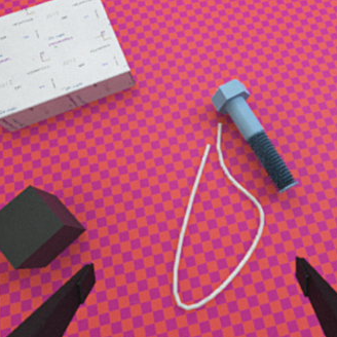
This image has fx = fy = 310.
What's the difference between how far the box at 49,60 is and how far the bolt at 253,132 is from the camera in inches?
1.7 inches.
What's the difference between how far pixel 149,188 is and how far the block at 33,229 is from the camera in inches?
1.7 inches.
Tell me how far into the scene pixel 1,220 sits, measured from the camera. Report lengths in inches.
9.9 inches.
